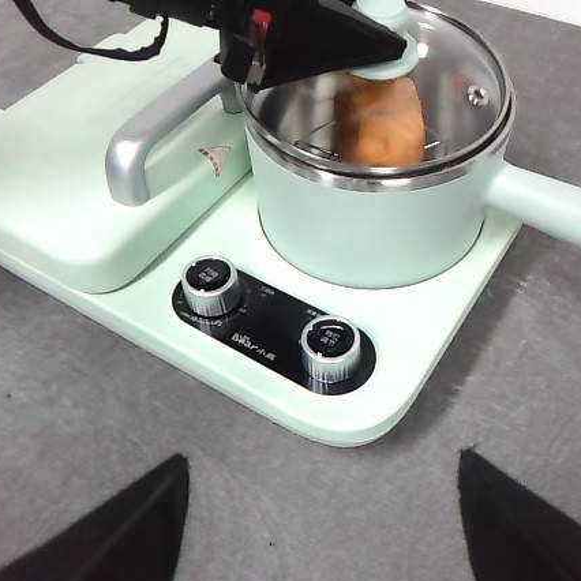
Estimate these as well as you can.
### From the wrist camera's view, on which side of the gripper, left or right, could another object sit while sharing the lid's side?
Right

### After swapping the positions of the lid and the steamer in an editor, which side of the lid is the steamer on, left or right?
Right

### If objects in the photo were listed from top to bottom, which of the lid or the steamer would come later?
The steamer

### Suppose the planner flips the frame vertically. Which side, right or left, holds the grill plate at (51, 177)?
Left

